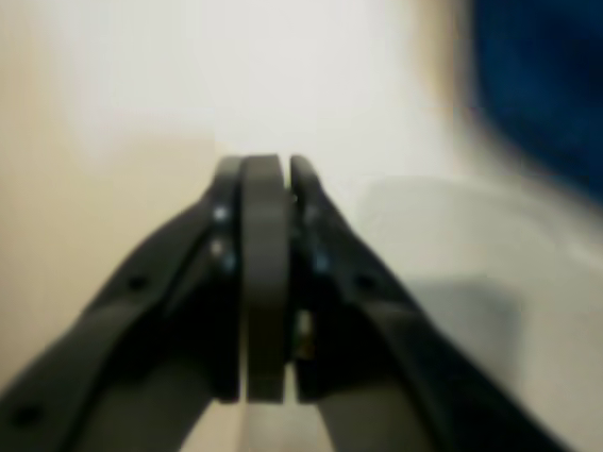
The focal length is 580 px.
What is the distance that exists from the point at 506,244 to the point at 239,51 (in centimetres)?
7.7

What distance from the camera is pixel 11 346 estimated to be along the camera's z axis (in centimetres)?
19.6

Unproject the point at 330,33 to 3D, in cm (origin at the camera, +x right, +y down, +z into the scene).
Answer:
(0.6, -4.4, 13.3)

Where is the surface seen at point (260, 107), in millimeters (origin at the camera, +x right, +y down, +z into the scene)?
(-10, -29, 142)

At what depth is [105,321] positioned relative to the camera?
2.95 inches

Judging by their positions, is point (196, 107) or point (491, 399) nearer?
point (491, 399)

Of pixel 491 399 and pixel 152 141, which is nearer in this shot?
pixel 491 399

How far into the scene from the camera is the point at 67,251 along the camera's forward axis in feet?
0.580

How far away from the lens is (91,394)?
0.206 ft

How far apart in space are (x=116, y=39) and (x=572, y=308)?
0.433 feet

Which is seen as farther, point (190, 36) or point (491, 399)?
point (190, 36)

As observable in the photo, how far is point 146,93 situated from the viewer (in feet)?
0.511

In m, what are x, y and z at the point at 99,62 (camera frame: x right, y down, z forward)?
(-0.058, -0.047, 0.161)

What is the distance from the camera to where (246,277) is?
0.095 m

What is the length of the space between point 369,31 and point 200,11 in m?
0.045

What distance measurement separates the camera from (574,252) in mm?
118

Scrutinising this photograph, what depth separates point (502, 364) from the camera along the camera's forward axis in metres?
0.128

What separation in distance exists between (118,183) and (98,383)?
10.8 centimetres

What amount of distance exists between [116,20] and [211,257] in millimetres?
98

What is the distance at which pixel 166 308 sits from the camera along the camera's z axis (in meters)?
0.081
